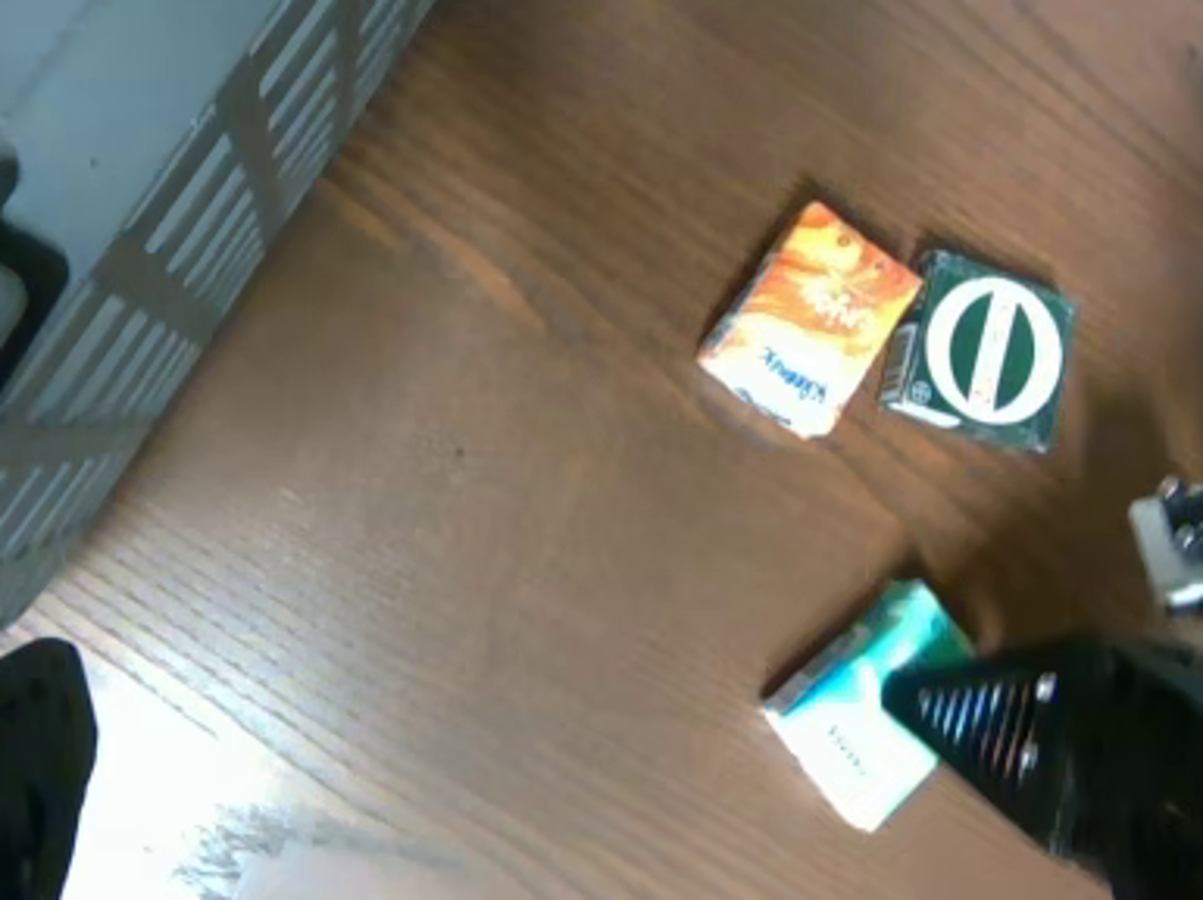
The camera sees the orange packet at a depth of 37 cm.
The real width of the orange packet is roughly 5 cm.
